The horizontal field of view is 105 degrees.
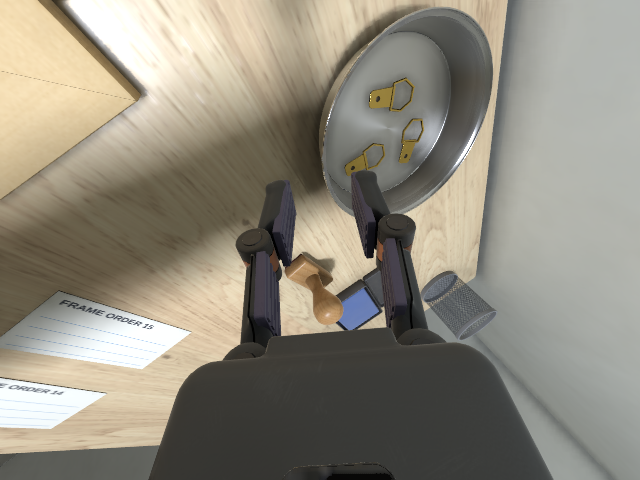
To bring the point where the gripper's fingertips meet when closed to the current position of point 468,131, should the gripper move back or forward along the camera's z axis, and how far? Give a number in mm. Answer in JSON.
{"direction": "forward", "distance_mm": 84}

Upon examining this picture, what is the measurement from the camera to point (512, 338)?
60.7 centimetres

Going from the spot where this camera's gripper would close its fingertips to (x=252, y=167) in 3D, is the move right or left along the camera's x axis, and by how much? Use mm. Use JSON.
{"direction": "left", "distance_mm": 56}

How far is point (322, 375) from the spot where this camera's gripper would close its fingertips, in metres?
0.095

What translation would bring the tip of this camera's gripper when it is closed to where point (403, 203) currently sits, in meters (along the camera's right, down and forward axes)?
(0.081, -0.019, 0.111)

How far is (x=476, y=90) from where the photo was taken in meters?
0.198

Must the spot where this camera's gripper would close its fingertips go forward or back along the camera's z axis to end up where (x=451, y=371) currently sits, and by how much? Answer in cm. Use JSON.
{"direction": "back", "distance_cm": 8.6}

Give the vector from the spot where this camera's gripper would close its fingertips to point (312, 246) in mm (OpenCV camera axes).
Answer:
(-10, 25, 146)

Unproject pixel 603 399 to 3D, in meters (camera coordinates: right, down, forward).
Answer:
(0.491, 0.276, 0.428)

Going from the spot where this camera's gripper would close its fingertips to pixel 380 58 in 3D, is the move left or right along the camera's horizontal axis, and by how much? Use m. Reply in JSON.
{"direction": "right", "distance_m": 0.041}

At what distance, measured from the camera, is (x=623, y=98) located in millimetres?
180

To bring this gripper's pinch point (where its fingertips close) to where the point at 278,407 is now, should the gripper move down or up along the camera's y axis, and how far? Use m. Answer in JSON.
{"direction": "down", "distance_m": 0.050}

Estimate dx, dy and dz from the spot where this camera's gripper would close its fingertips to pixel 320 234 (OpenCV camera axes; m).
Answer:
(-0.001, 0.011, 0.139)

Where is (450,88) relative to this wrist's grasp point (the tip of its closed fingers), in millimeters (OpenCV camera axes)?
(110, -112, 77)

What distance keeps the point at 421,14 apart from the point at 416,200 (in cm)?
14.2

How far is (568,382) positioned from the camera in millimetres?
498

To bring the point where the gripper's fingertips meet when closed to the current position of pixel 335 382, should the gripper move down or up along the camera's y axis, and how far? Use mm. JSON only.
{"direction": "down", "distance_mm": 46}

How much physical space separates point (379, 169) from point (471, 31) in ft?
0.360

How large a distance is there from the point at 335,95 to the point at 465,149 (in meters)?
0.146

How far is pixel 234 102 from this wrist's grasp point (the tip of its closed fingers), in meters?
0.100
